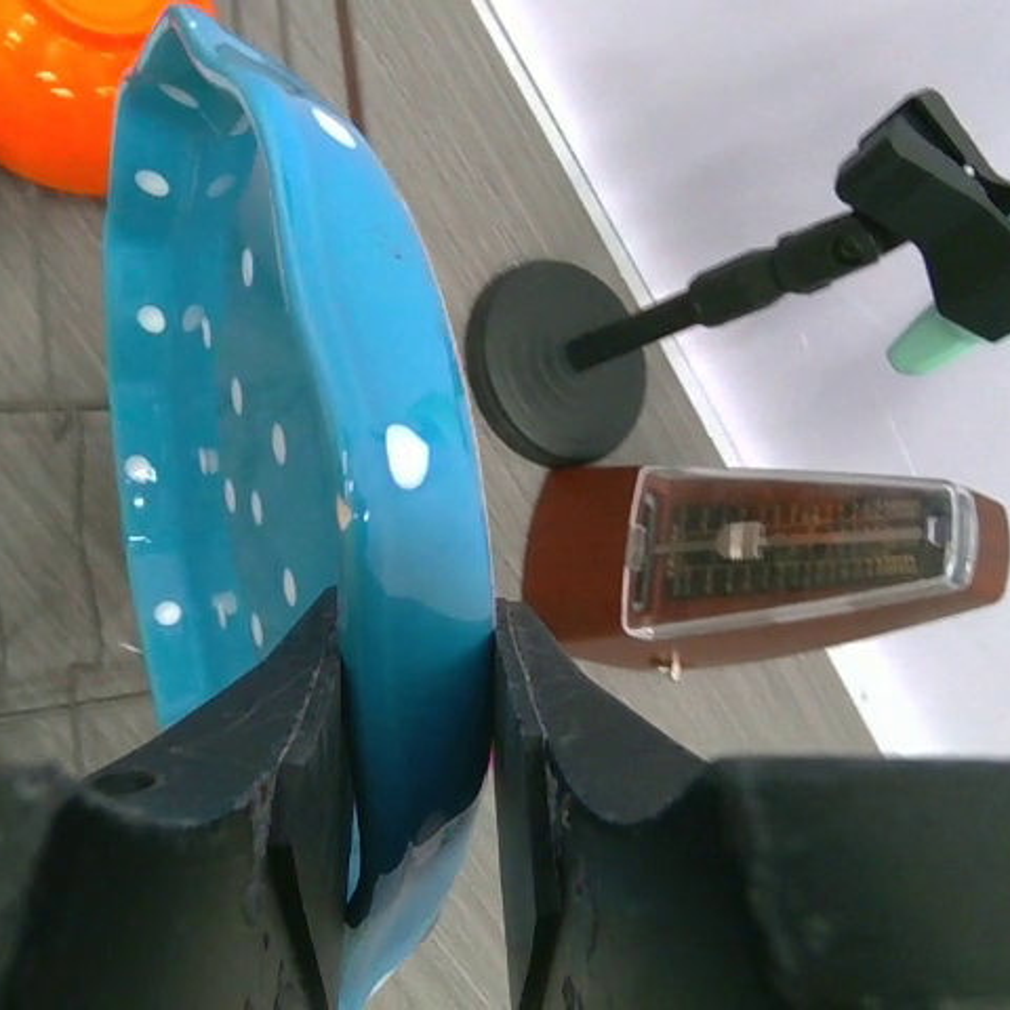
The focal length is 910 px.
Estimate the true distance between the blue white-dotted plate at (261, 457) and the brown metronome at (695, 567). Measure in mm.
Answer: Close to 233 mm.
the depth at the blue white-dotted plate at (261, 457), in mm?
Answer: I'd estimate 217 mm.
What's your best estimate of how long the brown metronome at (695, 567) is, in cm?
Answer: It comes to about 20.5 cm.
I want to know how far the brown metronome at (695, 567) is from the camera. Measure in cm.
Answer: I'd say 39.1 cm.
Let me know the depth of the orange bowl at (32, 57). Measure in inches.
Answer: Estimated at 11.7 in.
